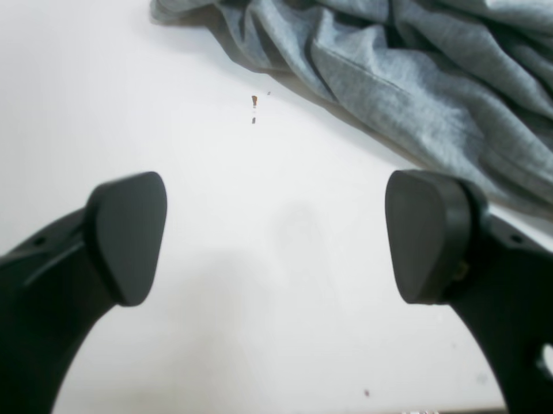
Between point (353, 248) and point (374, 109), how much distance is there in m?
0.086

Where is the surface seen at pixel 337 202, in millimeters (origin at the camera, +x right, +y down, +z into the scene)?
(35, -3, 180)

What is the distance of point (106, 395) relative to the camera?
15.4 centimetres

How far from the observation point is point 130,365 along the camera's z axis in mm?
157

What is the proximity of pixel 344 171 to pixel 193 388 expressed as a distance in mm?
141

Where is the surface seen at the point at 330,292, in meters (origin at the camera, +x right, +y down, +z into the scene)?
(0.028, 0.044, 0.162)

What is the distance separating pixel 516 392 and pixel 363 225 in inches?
4.57

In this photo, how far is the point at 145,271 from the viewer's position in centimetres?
8.9

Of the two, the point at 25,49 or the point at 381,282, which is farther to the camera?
the point at 25,49

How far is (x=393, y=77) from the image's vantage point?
0.621 feet

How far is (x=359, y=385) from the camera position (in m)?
0.145

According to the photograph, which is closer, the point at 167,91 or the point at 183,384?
the point at 183,384

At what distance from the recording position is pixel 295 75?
217 mm

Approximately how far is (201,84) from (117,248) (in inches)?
6.71

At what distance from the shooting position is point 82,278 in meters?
0.070

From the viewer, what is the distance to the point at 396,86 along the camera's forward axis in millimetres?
186

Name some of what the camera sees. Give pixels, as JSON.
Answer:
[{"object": "T-shirt", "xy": [486, 87]}]

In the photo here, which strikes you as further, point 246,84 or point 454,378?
point 246,84
